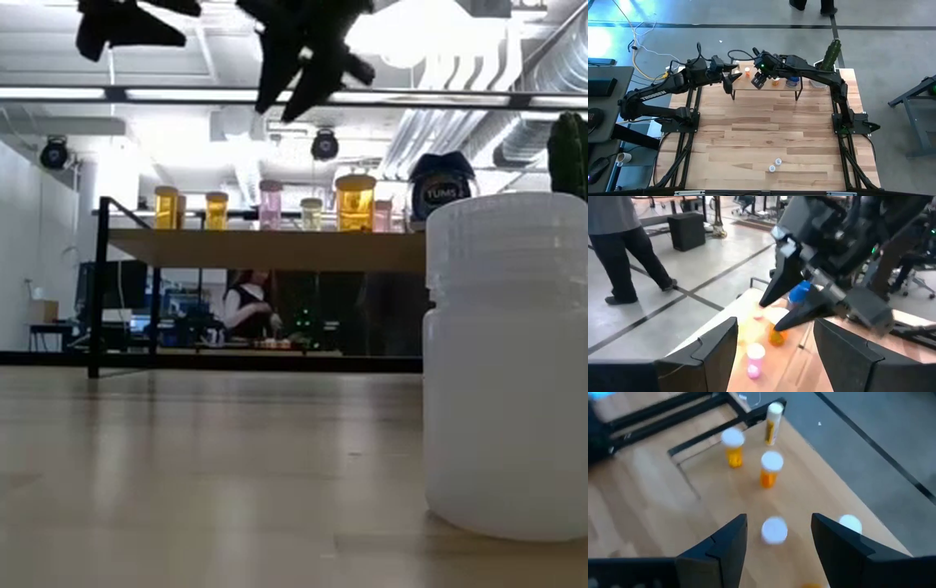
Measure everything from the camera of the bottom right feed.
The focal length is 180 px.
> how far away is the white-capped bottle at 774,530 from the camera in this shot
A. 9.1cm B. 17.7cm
B
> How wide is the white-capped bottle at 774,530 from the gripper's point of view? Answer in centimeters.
2.7cm.
